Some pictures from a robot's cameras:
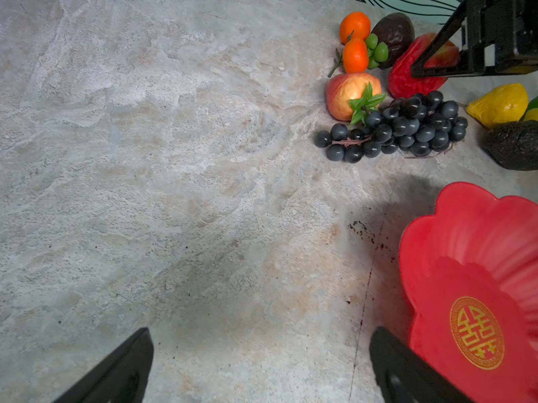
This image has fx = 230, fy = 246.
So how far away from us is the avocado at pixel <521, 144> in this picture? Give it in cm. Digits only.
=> 31.0
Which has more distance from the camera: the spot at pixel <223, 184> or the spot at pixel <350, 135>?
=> spot at pixel <350, 135>
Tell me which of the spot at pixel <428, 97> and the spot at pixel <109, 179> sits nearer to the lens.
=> spot at pixel <109, 179>
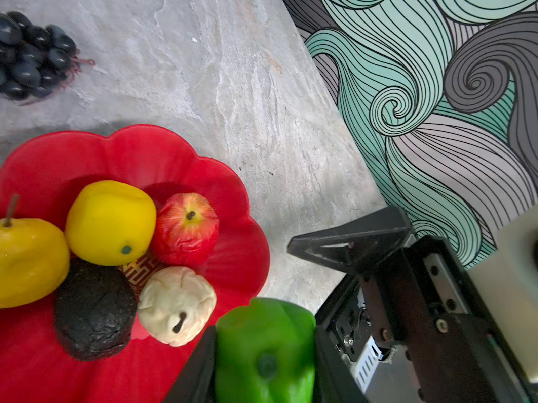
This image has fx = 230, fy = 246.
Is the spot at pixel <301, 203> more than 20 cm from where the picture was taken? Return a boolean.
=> true
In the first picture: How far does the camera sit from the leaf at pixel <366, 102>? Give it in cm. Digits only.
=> 26.1
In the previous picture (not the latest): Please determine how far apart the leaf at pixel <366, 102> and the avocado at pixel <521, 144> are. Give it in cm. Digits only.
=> 22.9
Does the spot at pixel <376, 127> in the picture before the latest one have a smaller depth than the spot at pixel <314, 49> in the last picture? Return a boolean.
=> true
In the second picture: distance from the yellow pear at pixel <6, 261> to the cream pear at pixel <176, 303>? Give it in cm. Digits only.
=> 10.4
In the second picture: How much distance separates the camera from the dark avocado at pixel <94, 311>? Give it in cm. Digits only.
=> 16.3
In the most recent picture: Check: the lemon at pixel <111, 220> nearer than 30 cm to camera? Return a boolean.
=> true
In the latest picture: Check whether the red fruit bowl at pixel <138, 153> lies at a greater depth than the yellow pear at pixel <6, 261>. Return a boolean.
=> true
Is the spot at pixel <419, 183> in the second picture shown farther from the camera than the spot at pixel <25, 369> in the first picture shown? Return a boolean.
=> true
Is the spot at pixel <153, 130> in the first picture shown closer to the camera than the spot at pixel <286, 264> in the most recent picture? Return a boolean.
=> true
